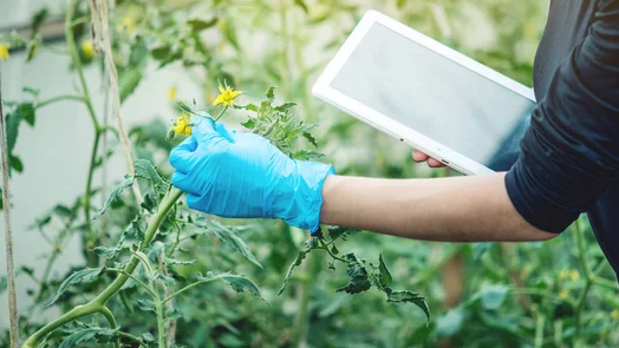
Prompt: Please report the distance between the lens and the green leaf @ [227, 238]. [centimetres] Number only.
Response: 112.2

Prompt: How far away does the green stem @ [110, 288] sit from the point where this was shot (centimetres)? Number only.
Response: 109.1

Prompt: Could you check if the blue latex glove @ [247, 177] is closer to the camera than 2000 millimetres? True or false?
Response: True.

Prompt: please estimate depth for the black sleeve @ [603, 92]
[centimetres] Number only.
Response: 102.0

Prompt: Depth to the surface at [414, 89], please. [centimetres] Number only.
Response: 130.7

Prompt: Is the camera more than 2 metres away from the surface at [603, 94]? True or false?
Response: False.

